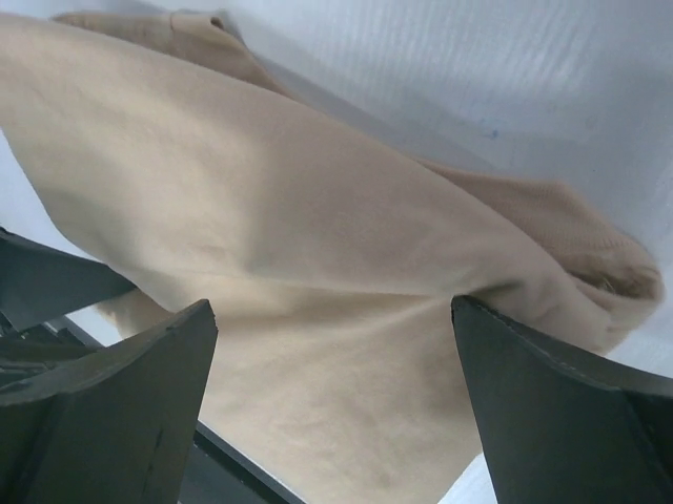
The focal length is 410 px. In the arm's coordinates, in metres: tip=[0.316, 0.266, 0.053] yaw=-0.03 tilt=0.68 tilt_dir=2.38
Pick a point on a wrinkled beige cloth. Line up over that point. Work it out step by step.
Wrinkled beige cloth: pixel (330, 246)
Going straight down, the gripper lands at: (342, 298)
Offset right in the image ≈ -0.003 m
Offset up in the image ≈ 0.023 m
Image right, in the arm's axes = (cos(yaw), sin(yaw)) = (cos(-0.03), sin(-0.03)) = (1.000, -0.030)
Image up, in the arm's axes = (-sin(yaw), cos(yaw)) = (0.030, 1.000)
Move = offset right * image right + offset up * image up = -0.003 * (1.000, -0.030) + 0.023 * (0.030, 1.000) = (-0.002, 0.023) m
Target = tip + move = (0.316, 0.266) + (-0.002, 0.023) = (0.314, 0.289) m
Length of the move = sqrt((-0.002)^2 + 0.023^2) = 0.023 m
Lined up before moving (within 0.02 m)? 0.023 >= 0.02, so no
